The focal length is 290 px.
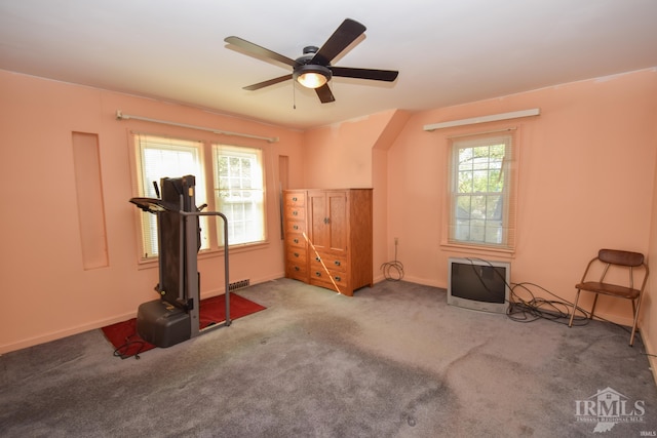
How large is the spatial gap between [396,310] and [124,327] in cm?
304

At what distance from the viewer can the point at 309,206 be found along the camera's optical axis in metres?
4.39

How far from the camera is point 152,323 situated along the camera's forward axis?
2.71 meters

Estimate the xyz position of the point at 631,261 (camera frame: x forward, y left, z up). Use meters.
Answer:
(2.82, -2.96, -0.41)

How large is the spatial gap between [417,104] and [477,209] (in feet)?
5.28

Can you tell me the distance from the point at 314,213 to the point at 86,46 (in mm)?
2974

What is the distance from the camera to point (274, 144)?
187 inches

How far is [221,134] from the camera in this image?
404 centimetres

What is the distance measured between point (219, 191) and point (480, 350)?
3608 mm

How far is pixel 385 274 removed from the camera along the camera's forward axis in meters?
4.70

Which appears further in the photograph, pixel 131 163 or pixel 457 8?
pixel 131 163

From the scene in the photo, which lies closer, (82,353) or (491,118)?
(82,353)

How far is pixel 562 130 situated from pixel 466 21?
83.2 inches

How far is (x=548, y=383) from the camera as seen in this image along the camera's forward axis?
2113mm

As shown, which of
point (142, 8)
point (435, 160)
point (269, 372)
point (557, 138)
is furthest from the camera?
point (435, 160)

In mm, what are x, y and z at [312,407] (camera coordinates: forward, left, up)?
(1919, 106, -1258)

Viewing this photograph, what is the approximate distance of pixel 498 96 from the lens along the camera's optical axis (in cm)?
354

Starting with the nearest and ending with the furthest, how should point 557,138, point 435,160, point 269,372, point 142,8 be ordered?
point 142,8, point 269,372, point 557,138, point 435,160

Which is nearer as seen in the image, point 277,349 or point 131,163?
point 277,349

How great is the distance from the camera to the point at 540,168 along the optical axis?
3338mm

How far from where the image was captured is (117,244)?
3232mm

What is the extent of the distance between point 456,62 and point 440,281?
9.51 feet

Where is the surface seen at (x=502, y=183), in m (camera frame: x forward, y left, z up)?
(3.59, -2.16, 0.45)
